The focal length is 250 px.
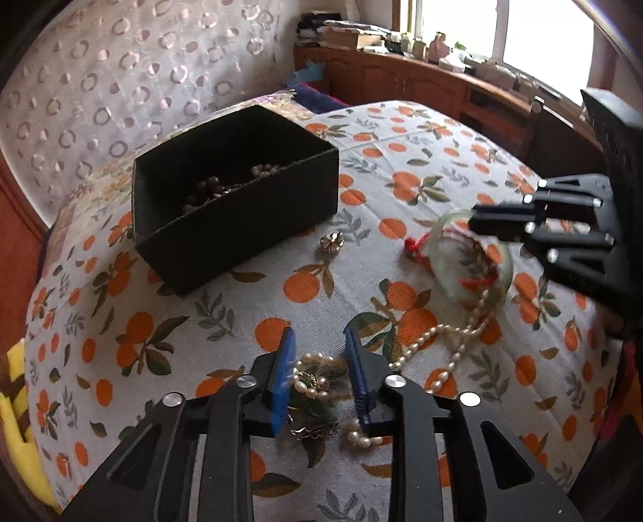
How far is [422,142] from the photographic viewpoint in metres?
0.249

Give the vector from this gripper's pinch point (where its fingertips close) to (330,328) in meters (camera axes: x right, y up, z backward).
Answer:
(0.005, 0.004, -0.003)

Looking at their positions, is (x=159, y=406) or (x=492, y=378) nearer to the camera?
(x=159, y=406)

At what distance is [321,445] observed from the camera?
0.328 feet

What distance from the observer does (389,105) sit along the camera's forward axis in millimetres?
320

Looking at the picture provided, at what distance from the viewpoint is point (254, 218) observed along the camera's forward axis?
0.135m

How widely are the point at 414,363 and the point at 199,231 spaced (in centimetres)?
13.5

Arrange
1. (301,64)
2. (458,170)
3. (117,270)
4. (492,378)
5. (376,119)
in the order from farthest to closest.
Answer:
(301,64) > (376,119) > (458,170) > (117,270) > (492,378)

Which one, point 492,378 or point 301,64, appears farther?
point 301,64

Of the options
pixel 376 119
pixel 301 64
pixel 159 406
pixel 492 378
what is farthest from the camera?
pixel 301 64

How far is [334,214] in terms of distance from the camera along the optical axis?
178 mm

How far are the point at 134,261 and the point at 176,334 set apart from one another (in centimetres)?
8.9

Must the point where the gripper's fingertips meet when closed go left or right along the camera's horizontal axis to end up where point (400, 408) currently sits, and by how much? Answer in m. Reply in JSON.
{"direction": "right", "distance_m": 0.024}

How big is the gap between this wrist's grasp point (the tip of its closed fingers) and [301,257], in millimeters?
55

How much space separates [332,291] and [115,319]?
0.541 feet

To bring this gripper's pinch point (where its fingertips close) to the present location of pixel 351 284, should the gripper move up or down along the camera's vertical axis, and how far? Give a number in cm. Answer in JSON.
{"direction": "up", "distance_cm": 2.8}

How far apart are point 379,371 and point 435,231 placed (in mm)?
116

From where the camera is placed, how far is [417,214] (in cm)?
18.0

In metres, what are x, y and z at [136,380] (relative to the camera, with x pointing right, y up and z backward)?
(-0.118, -0.068, -0.114)

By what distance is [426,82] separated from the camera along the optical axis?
3.063ft

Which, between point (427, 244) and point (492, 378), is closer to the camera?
point (492, 378)

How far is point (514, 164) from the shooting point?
240mm

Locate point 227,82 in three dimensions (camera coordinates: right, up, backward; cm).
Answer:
(-72.8, 148.4, -139.8)

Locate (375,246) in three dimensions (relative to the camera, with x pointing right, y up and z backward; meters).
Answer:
(0.037, 0.018, -0.164)

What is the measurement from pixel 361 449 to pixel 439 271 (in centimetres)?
11.7

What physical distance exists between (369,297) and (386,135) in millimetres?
217

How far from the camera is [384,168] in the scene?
214 mm
